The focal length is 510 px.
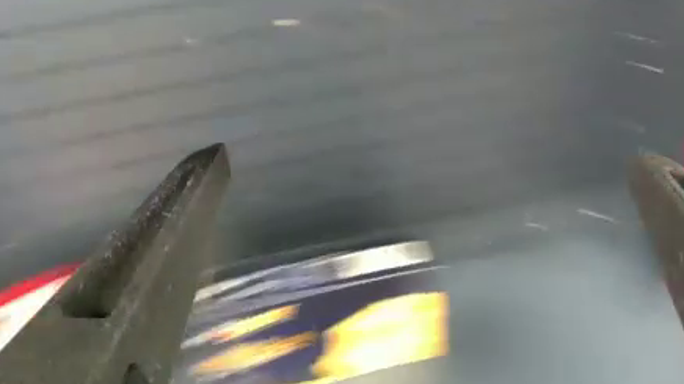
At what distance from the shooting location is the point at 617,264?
438 mm

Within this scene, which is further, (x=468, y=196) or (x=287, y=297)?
(x=468, y=196)

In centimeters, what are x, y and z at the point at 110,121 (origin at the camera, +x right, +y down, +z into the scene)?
(-14.4, -4.4, 34.0)

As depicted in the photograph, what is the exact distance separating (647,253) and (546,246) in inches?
3.42

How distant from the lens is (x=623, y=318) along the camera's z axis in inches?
15.59

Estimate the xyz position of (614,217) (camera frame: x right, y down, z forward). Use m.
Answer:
(0.255, 0.023, 0.468)

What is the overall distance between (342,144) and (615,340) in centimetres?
25.6

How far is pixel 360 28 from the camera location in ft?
1.071

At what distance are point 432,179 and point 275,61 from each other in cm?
15.4

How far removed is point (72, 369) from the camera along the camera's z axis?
2.74 inches

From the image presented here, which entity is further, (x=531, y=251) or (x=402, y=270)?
(x=531, y=251)

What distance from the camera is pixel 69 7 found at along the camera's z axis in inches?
11.63

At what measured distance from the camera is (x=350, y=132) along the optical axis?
0.372m

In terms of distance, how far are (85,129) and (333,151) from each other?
6.26 inches

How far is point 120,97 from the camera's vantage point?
1.086 ft

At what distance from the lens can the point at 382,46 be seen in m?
0.336

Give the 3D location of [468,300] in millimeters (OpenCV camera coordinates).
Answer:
(107, 91, 432)

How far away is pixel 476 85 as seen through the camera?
0.364 metres

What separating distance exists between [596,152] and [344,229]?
8.70 inches

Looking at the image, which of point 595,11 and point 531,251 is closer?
point 595,11

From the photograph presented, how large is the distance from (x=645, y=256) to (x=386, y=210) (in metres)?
0.237
